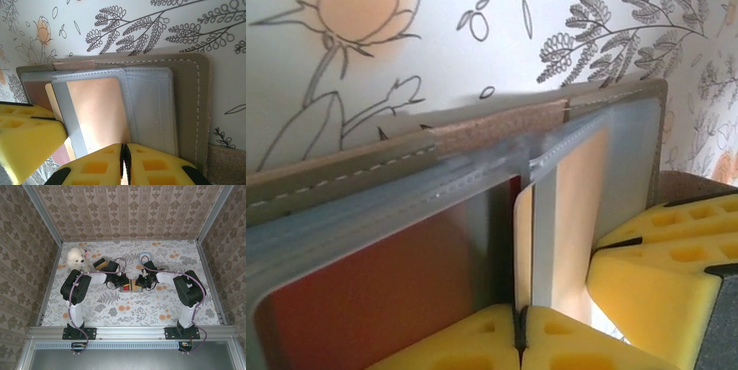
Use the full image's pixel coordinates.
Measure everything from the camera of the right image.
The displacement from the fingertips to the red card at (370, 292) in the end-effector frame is 2.4 cm left, 2.7 cm up and 1.9 cm back.
